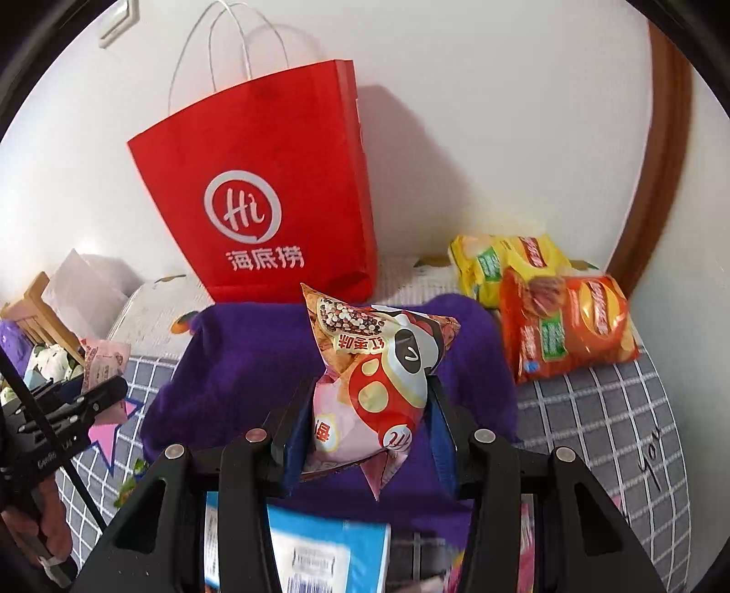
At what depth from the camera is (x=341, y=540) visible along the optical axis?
0.131 m

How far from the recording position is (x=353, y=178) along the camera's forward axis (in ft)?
0.710

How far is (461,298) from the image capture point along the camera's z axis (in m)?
0.287

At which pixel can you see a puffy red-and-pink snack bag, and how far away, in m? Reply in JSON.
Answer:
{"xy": [379, 374], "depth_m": 0.091}

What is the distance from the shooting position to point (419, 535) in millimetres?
169

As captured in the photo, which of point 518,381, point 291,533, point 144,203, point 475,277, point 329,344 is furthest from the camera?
point 144,203

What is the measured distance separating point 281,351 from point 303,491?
0.503 feet

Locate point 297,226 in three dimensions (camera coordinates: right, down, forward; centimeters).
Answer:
(-6.9, -7.9, 25.0)

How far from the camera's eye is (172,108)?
22.9cm

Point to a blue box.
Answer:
(320, 552)

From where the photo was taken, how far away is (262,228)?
0.824 ft

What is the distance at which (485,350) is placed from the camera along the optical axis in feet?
0.798

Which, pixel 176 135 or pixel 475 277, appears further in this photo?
pixel 475 277

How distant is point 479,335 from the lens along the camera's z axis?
25.5 centimetres

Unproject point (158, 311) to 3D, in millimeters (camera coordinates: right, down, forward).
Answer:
(-365, 3, 382)

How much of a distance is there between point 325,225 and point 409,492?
24.6cm

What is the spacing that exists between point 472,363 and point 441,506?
0.132 metres

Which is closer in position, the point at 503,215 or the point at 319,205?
the point at 319,205

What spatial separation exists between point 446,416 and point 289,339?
25.0 cm
